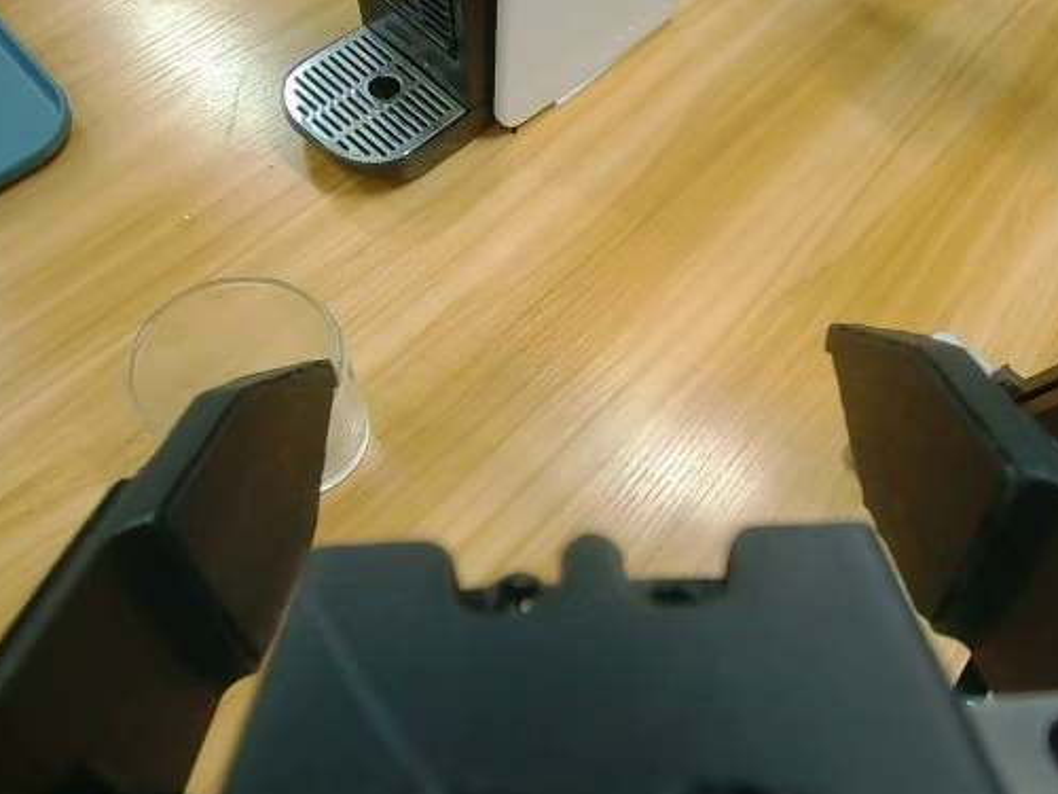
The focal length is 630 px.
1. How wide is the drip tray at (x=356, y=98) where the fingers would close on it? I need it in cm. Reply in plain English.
Around 8.2 cm, I'd say.
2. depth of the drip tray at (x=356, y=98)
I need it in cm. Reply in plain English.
It's about 34.6 cm away.
